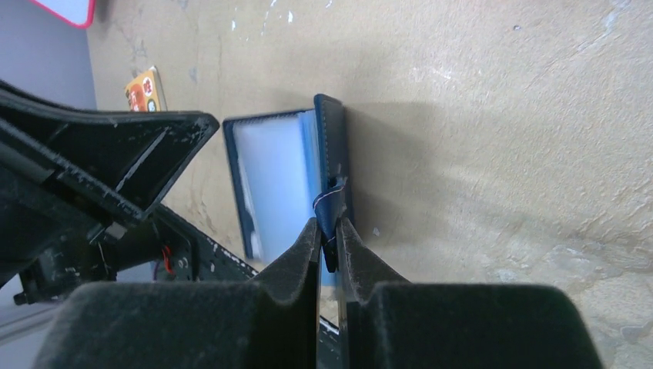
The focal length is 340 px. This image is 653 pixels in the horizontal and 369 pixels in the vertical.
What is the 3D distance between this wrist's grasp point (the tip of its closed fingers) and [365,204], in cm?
8.3

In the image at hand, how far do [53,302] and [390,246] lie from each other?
368 mm

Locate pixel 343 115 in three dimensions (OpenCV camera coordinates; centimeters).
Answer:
(0.7, -4.8, 21.7)

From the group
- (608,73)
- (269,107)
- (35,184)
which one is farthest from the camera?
(269,107)

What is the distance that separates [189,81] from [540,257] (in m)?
0.345

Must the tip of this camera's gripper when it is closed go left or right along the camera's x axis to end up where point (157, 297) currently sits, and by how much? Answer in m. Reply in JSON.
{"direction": "left", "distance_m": 0.016}

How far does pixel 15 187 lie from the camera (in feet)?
0.524

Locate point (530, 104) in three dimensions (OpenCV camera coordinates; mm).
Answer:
(92, -39, 153)

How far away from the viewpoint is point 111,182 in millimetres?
194

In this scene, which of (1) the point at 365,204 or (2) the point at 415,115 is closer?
(2) the point at 415,115

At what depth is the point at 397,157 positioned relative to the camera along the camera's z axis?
0.205m

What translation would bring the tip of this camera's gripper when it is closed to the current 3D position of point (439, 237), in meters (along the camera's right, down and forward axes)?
(0.064, 0.013, 0.048)

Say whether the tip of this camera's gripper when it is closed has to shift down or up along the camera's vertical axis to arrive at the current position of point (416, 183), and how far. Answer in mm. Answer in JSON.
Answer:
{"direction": "up", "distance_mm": 19}

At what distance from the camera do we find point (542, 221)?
16.0 centimetres

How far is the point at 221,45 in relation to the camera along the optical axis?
299mm

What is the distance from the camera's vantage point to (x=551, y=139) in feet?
0.493

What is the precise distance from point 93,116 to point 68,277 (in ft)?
0.865

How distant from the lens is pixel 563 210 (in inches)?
6.03

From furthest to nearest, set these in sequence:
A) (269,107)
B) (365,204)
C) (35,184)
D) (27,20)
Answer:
1. (27,20)
2. (269,107)
3. (365,204)
4. (35,184)

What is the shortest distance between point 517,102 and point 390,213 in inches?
3.78

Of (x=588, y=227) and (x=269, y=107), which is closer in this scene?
(x=588, y=227)

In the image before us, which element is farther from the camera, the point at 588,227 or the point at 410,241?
the point at 410,241

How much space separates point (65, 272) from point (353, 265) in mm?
397

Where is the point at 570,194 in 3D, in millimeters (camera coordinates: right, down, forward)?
(108, 2, 150)

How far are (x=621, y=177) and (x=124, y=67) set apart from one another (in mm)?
541

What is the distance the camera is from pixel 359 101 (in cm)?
21.4

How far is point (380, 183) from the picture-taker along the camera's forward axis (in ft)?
0.711
